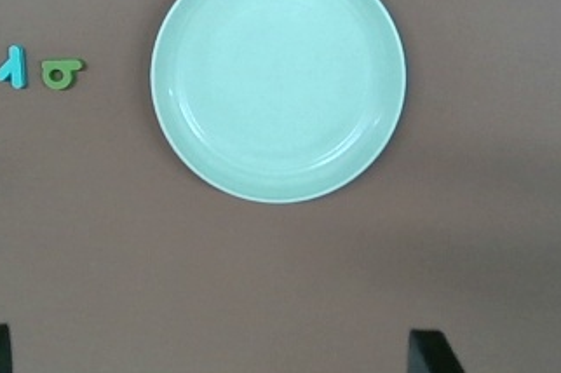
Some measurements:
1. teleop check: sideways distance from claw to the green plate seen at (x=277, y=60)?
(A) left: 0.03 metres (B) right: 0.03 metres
(B) right: 0.03 metres
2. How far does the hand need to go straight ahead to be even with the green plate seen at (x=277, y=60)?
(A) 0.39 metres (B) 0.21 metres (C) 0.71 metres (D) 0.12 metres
(A) 0.39 metres
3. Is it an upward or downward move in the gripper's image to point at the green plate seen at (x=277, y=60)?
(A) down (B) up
(B) up
